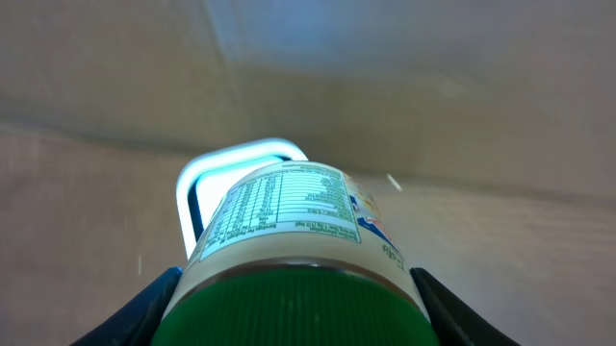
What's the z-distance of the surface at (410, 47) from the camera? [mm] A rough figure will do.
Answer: 172 millimetres
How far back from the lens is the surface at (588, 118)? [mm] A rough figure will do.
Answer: 189 millimetres
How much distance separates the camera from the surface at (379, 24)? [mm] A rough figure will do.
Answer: 164 millimetres
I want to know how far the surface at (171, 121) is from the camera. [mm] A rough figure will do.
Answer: 280 millimetres
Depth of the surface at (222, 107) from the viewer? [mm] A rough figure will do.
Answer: 248 millimetres
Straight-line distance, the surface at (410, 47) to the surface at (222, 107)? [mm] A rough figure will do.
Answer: 146 millimetres
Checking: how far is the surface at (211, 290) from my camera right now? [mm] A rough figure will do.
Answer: 66 millimetres
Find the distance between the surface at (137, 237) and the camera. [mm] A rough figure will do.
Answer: 274 millimetres
